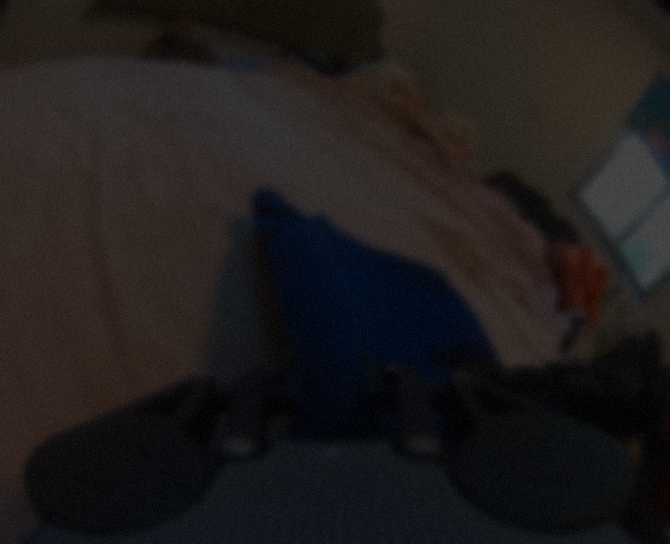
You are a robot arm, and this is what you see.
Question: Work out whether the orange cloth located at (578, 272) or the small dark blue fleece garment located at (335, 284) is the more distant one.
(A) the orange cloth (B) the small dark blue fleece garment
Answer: (A) the orange cloth

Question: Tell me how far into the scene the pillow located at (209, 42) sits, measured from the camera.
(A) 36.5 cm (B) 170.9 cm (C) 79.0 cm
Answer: (C) 79.0 cm

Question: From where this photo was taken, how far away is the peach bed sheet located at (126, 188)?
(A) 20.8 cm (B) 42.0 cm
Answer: (A) 20.8 cm

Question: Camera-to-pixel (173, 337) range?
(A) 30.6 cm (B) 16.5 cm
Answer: (B) 16.5 cm

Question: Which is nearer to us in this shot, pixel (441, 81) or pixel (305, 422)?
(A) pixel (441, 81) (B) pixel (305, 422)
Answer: (B) pixel (305, 422)

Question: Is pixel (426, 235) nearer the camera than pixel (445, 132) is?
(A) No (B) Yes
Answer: (B) Yes

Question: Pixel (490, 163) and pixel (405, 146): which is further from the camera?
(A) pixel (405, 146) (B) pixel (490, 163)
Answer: (B) pixel (490, 163)

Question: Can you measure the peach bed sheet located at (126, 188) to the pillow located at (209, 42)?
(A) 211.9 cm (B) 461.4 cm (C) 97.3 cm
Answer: (C) 97.3 cm

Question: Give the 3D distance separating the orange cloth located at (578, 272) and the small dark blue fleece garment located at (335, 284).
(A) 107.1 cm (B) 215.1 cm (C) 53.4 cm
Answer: (A) 107.1 cm

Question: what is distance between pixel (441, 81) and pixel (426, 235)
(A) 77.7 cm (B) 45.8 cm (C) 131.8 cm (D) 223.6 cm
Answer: (D) 223.6 cm

